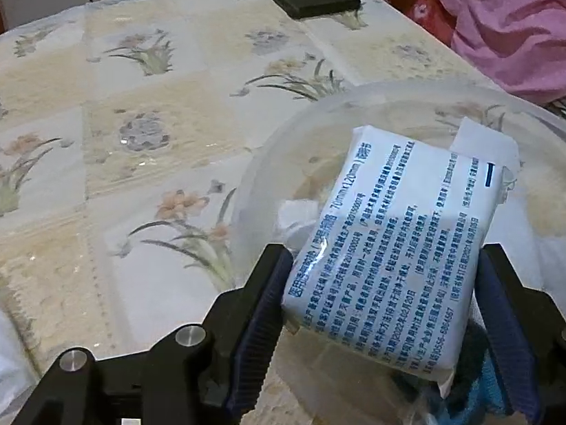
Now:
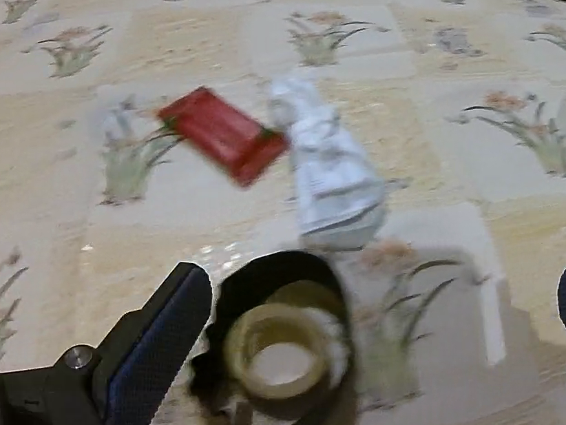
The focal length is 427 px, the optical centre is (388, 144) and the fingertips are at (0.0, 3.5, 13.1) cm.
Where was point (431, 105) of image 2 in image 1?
[96, 237]
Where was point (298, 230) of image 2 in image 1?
out of view
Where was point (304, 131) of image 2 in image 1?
out of view
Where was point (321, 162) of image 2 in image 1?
out of view
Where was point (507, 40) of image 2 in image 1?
[209, 107]
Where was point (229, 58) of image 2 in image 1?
out of view
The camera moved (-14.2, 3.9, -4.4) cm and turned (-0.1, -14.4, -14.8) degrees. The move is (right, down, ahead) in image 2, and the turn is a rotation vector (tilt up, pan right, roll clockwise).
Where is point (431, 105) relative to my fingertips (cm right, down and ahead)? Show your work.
Same point in image 1: (96, 237)
Lens distortion: too large to triangulate
Depth by eye ≈ 26.5 cm
Right of the camera = (x − centre x) × depth ÷ focal length = (431 − 388) × 26.5 ÷ 427 = 2.7 cm
Down from the camera = (y − centre y) × depth ÷ focal length = (105 − 144) × 26.5 ÷ 427 = -2.4 cm
Offset = (right, down, depth) − fingertips = (2.7, -2.4, 26.5) − (0.0, 3.5, 13.1) = (2.7, -5.9, 13.4) cm
Between the fingers? no
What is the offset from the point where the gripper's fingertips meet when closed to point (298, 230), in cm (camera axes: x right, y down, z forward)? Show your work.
Same point in image 1: out of view, so can't triangulate
Depth by eye ≈ 18.9 cm
Right of the camera = (x − centre x) × depth ÷ focal length = (298 − 388) × 18.9 ÷ 427 = -4.0 cm
Down from the camera = (y − centre y) × depth ÷ focal length = (230 − 144) × 18.9 ÷ 427 = 3.8 cm
Offset = (right, down, depth) − fingertips = (-4.0, 3.8, 18.9) − (0.0, 3.5, 13.1) = (-4.0, 0.3, 5.8) cm
Between the fingers? no
